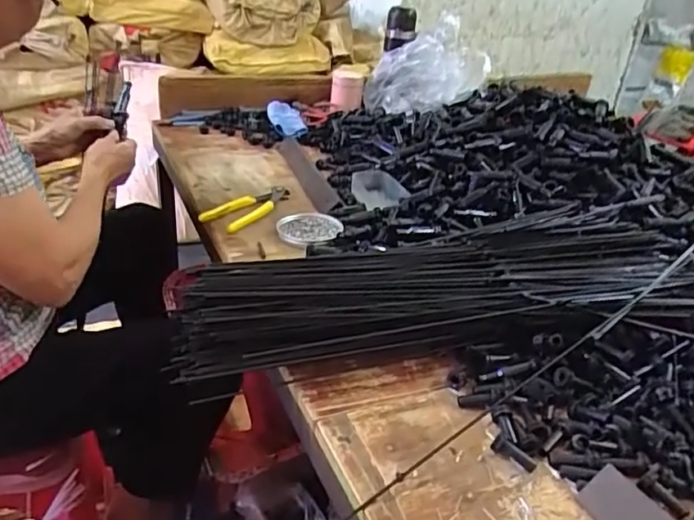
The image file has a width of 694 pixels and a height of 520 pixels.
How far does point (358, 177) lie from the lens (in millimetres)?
967

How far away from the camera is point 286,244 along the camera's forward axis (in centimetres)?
81.0

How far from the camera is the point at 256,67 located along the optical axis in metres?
2.296

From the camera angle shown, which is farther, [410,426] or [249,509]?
[249,509]

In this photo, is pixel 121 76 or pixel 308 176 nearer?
pixel 308 176

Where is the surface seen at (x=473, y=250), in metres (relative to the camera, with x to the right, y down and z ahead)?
(0.139, -0.010, 0.671)

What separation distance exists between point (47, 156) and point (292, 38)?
1406 mm

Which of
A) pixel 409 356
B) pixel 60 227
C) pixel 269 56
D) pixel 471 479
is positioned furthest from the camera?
pixel 269 56

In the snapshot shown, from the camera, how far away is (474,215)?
84.6cm

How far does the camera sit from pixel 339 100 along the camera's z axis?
1259 mm

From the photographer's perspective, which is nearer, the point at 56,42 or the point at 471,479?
the point at 471,479

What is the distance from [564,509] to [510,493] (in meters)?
0.040

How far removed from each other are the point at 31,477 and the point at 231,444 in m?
0.340

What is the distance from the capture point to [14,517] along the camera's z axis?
1197 mm

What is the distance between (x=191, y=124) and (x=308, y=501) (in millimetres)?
754

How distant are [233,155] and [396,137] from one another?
294 millimetres

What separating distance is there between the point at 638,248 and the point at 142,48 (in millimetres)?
2064

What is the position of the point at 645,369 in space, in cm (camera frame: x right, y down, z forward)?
(28.7, 10.5, 59.1)

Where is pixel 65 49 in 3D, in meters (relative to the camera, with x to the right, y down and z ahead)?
(-0.956, -0.715, 2.025)

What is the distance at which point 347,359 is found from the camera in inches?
23.38

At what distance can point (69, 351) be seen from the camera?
80.1cm

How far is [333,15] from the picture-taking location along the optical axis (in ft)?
7.666

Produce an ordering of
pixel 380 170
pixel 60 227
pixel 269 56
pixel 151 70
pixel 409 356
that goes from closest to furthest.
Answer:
pixel 409 356 < pixel 60 227 < pixel 380 170 < pixel 151 70 < pixel 269 56
